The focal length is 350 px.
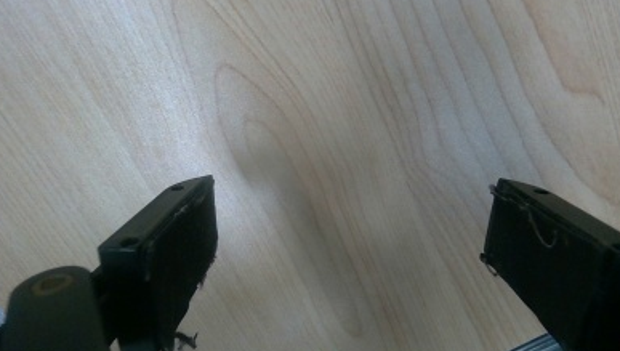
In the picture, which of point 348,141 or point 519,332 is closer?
point 348,141

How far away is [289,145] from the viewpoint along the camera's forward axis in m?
0.135

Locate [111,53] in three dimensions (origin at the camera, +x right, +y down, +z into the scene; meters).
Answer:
(-0.071, -0.044, 0.126)

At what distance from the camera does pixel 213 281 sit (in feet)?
0.473

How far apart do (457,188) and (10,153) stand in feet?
0.567

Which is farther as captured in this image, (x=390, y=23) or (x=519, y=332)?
(x=519, y=332)

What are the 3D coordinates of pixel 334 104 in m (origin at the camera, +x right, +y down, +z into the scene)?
(0.009, -0.027, 0.133)

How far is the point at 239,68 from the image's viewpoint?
129 mm

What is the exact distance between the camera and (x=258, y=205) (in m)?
0.139

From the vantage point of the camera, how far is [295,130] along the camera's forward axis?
13.4 cm

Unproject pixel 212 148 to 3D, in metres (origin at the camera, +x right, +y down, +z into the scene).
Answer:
(-0.037, -0.010, 0.134)

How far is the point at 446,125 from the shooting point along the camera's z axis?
137mm

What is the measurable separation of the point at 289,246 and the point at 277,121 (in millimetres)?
51

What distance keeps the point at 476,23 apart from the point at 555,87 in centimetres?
4.2

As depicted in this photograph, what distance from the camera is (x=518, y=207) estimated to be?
0.084 metres

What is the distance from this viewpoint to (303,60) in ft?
0.425

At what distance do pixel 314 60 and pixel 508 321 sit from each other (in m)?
0.144

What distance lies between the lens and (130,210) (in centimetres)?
13.7

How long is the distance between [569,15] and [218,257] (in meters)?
0.166

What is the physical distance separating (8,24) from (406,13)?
140mm

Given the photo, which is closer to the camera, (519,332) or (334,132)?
(334,132)
